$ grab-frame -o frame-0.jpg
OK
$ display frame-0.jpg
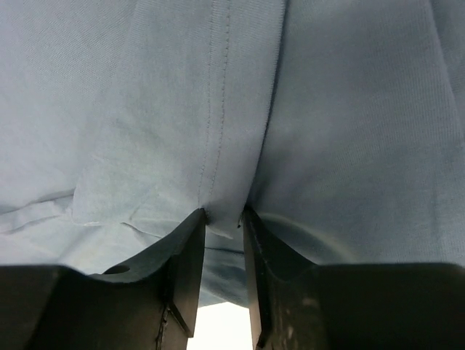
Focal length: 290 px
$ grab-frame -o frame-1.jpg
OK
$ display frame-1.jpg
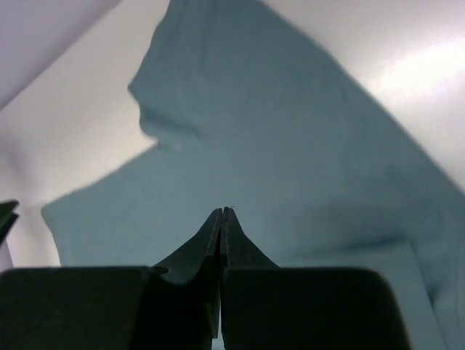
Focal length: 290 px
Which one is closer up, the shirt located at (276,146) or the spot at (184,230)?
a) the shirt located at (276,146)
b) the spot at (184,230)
a
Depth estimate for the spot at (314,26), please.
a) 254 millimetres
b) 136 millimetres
a
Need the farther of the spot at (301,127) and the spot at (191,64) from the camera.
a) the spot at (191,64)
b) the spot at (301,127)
a
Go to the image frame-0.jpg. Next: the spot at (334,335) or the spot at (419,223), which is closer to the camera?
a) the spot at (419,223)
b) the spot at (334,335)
b
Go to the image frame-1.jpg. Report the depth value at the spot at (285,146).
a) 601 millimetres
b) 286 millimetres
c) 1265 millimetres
b
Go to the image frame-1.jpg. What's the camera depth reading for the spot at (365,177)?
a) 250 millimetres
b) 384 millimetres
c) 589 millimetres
a
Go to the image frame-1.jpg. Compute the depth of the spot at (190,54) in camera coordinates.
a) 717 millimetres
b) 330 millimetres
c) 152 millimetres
b
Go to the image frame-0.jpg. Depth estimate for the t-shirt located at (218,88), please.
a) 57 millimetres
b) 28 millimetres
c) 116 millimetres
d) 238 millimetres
c
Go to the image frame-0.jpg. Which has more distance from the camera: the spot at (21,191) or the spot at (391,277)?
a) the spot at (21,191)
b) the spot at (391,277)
a
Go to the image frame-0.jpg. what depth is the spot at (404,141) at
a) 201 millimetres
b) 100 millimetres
b
